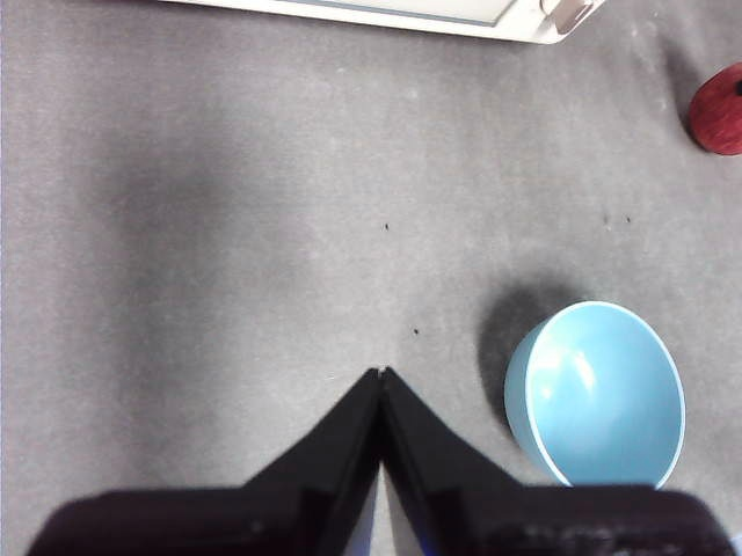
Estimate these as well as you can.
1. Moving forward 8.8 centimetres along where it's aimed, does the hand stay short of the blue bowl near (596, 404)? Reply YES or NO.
YES
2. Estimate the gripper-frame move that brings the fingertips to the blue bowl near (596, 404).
right: 151 millimetres, down: 142 millimetres and forward: 211 millimetres
